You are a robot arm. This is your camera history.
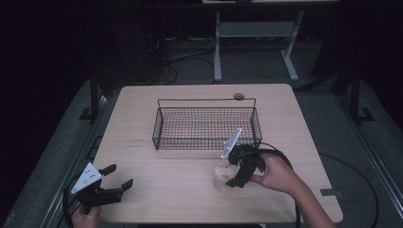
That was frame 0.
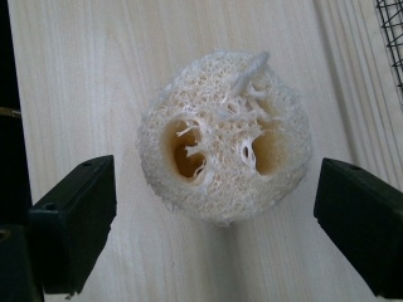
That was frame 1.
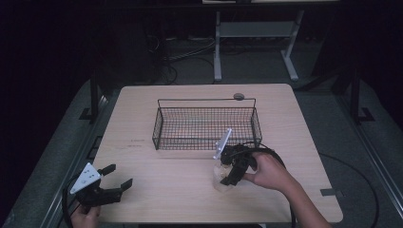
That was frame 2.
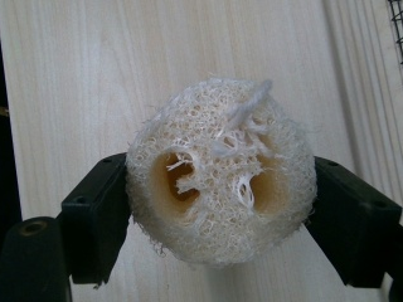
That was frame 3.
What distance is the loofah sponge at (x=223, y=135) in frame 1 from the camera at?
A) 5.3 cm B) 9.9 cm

B)

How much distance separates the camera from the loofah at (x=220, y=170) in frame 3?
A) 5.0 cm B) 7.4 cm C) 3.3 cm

B)

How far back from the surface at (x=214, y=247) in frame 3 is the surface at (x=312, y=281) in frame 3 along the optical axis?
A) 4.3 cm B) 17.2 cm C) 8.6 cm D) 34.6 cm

C)

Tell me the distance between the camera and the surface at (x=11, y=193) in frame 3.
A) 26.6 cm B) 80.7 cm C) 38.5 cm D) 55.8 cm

A)

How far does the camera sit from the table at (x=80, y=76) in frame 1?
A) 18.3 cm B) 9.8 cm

A)

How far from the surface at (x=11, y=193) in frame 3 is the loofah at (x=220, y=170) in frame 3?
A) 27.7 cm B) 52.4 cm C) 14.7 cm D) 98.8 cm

A)

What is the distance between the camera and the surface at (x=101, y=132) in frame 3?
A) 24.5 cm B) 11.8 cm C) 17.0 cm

C)

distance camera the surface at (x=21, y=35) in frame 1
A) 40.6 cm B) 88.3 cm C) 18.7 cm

C)

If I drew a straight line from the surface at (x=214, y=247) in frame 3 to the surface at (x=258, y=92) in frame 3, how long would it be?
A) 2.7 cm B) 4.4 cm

B)

